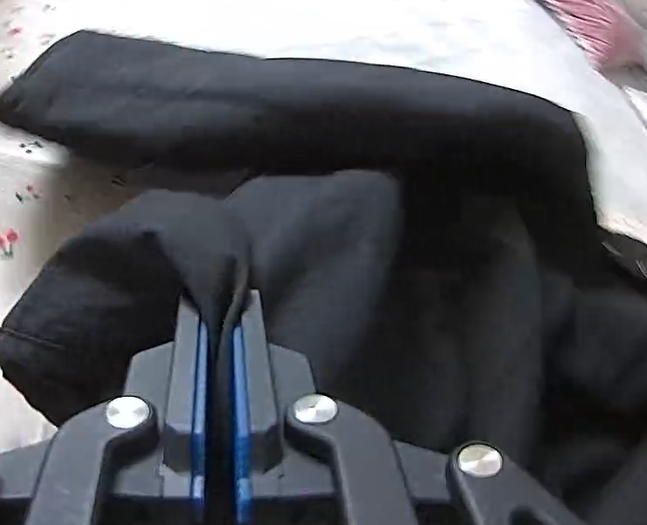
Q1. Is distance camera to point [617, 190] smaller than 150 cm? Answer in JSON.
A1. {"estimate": true}

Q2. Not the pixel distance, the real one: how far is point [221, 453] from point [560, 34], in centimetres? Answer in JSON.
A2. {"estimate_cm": 128}

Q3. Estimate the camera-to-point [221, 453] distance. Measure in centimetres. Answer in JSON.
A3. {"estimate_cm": 9}

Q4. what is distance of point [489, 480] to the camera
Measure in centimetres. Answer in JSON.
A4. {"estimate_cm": 7}

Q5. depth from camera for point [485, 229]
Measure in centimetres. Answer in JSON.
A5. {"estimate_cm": 23}

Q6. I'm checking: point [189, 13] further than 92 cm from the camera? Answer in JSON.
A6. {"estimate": false}

